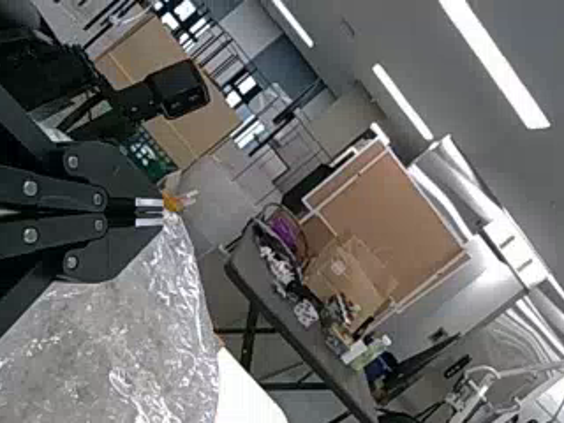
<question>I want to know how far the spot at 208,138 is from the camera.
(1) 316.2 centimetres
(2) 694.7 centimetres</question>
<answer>(1)</answer>
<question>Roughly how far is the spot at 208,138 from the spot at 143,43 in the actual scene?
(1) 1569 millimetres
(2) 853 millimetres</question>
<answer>(2)</answer>
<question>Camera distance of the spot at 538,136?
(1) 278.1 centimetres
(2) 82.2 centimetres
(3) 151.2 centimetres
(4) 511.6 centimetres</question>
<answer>(1)</answer>
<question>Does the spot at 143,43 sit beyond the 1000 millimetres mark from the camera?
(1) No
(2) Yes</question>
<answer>(2)</answer>
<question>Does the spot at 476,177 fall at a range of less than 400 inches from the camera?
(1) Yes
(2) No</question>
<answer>(1)</answer>
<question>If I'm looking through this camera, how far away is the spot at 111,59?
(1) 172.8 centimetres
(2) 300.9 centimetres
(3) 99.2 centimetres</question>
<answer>(2)</answer>
